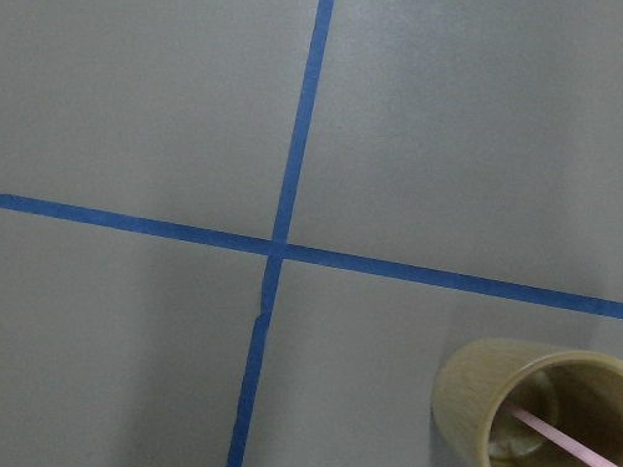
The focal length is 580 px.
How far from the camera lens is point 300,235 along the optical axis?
14.74 inches

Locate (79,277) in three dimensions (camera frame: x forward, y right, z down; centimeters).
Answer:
(38.0, -15.2, 2.9)

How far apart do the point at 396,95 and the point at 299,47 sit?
72mm

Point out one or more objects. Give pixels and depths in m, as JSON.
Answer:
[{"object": "tan cup", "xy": [464, 420], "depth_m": 0.261}, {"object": "pink chopstick", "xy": [601, 463], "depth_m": 0.223}]

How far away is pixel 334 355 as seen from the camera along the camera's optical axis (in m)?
0.364

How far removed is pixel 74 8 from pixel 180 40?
77 millimetres

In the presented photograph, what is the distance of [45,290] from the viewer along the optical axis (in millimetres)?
380

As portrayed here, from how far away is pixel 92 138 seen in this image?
39.0 centimetres

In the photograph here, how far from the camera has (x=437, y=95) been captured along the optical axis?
379 millimetres

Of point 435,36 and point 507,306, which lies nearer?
point 507,306

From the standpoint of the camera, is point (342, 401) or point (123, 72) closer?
point (342, 401)

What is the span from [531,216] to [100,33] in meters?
0.311

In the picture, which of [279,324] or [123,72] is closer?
[279,324]

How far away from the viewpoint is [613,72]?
0.373 meters

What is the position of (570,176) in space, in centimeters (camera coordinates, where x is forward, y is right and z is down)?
(36.8, 16.6, -3.7)

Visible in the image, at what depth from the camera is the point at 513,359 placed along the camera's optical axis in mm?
256

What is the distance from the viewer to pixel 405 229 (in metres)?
0.371

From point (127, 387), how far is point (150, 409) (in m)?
0.020
